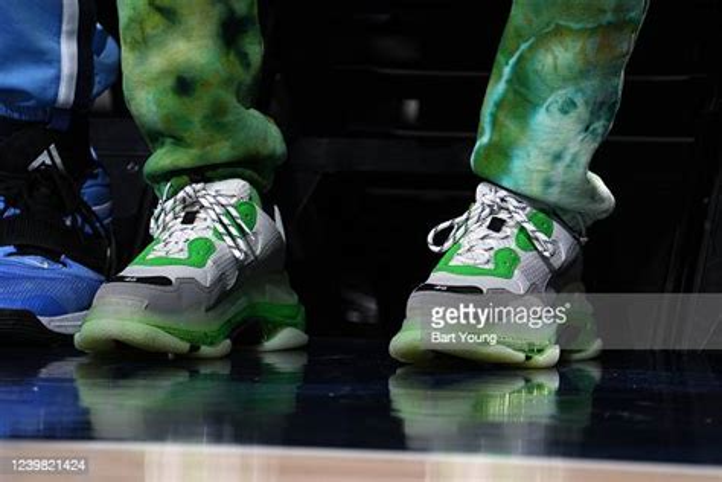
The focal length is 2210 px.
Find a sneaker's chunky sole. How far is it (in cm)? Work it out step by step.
Position in the image: (203, 325)
Opposite edges: (75, 337), (303, 313)
Size in the image = sqrt((303 - 75)**2 + (337 - 313)**2) = 229 px
True size ~ 26.7 cm
Depth = focal length * true size / size in the image = 2210 * 26.7 / 229 = 257.7 cm
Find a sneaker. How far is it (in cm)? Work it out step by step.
Position in the image: (200, 281)
Opposite edges: (75, 342), (282, 238)
Size in the image = sqrt((282 - 75)**2 + (342 - 238)**2) = 232 px
True size ~ 27.3 cm
Depth = focal length * true size / size in the image = 2210 * 27.3 / 232 = 260.1 cm
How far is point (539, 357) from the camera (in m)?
2.499
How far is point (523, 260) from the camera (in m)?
2.561
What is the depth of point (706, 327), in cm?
279.0
